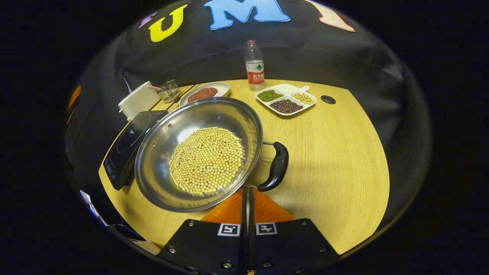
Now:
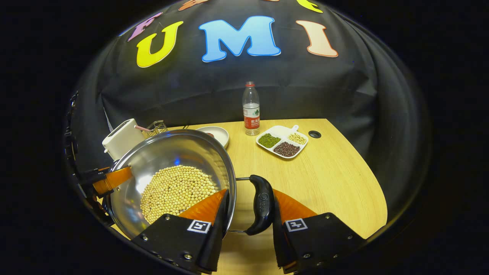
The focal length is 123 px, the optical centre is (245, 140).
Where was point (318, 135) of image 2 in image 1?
[333, 101]
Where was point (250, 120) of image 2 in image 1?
[252, 74]
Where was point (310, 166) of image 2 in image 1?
[309, 130]
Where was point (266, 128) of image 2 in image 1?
[271, 85]
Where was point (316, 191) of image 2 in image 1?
[306, 161]
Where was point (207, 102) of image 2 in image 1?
[218, 63]
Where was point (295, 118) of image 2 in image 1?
[310, 81]
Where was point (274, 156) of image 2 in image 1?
[270, 112]
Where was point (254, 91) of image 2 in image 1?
[256, 49]
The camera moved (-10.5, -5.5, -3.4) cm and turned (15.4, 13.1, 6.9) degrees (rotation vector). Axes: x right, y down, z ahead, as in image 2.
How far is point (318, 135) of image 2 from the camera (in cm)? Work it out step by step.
Match in image 1: (333, 101)
Lens distortion: too large to triangulate
Depth ≈ 43.8 cm
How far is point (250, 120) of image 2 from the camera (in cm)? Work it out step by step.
Match in image 1: (252, 74)
Lens distortion: too large to triangulate
Depth ≈ 44.3 cm
